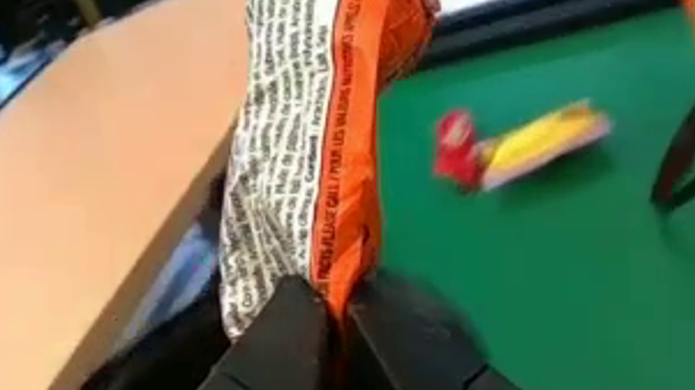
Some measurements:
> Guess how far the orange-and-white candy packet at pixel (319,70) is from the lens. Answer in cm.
11.1 cm or so.
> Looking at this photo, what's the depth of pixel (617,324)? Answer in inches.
14.9 in, roughly.
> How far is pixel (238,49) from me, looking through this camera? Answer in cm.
About 92.5 cm from the camera.
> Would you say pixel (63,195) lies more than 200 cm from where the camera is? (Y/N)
N
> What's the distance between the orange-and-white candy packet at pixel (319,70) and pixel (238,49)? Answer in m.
0.841 m or so.
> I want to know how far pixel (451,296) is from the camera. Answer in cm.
Depth: 44.3 cm.
